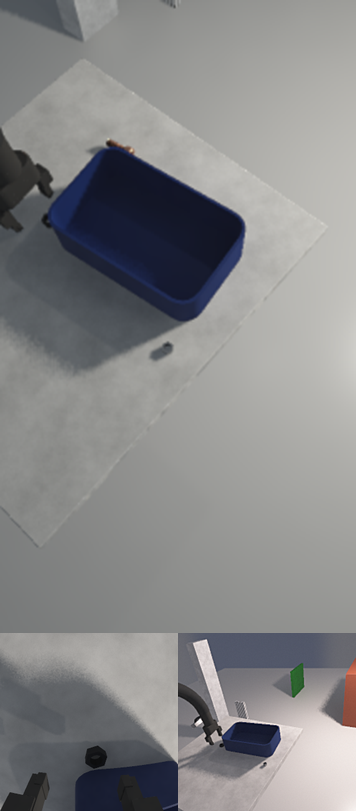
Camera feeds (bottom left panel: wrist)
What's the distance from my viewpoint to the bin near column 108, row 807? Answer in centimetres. 13.2 centimetres
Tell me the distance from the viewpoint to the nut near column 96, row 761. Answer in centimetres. 18.2 centimetres
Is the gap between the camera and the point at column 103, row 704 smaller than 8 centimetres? No
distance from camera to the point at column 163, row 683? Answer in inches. 6.0 inches
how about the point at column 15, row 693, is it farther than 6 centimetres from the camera Yes
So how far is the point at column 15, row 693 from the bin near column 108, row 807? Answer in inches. 6.7 inches
